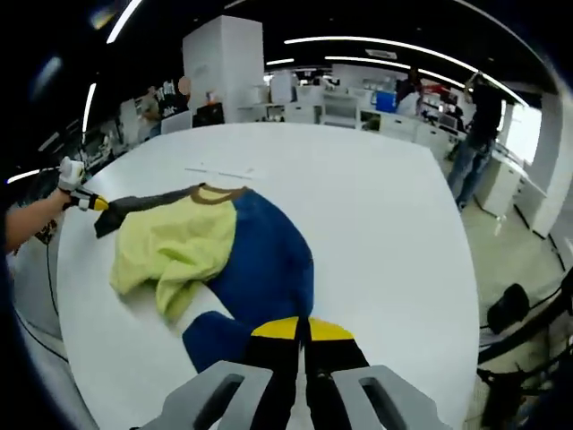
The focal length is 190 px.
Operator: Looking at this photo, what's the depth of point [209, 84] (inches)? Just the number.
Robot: 80.0
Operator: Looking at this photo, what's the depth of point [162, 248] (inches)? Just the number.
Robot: 7.7
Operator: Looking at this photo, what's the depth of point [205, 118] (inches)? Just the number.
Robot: 86.3
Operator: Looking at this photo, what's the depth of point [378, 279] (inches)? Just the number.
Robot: 8.0
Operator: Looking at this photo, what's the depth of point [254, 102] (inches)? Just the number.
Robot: 83.5
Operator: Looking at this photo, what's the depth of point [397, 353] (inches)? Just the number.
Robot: 5.3
